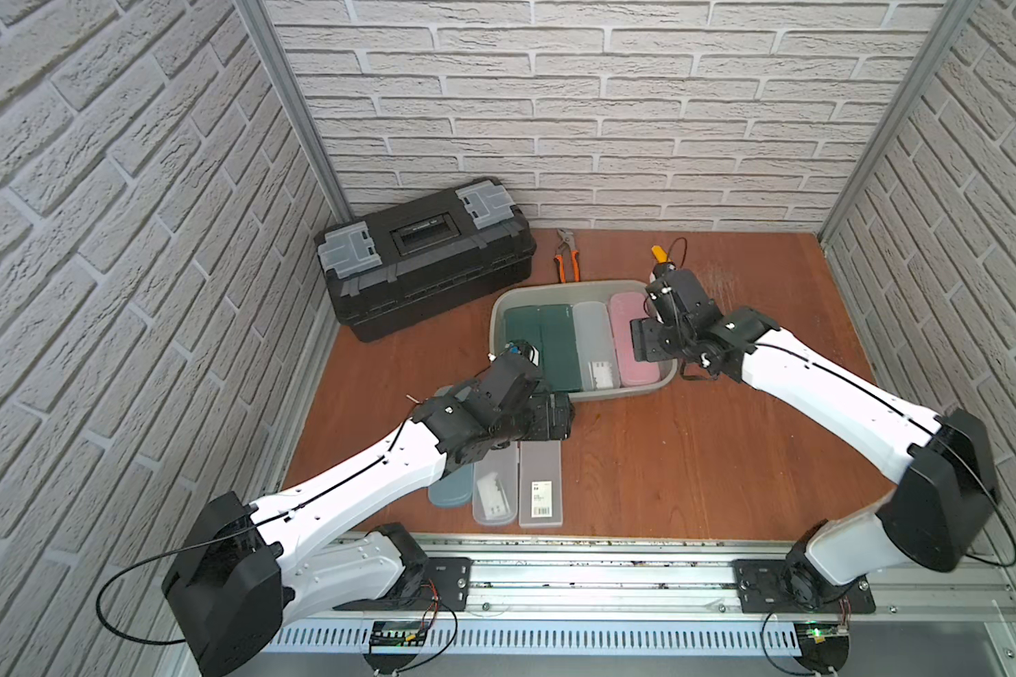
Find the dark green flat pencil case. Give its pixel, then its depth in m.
(560, 360), 0.979 m
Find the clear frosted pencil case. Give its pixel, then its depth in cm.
(595, 358), 99.5 cm
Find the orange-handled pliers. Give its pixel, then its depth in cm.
(566, 246), 119.9 cm
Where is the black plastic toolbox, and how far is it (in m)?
(392, 273), 0.930 m
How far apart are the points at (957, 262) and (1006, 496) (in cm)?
37.5
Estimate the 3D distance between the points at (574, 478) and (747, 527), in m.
0.295
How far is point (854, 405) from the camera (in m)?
0.483
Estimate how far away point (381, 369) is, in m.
0.999
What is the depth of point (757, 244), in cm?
122.8
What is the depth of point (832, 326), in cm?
106.8
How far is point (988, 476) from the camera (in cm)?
45.4
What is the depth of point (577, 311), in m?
1.068
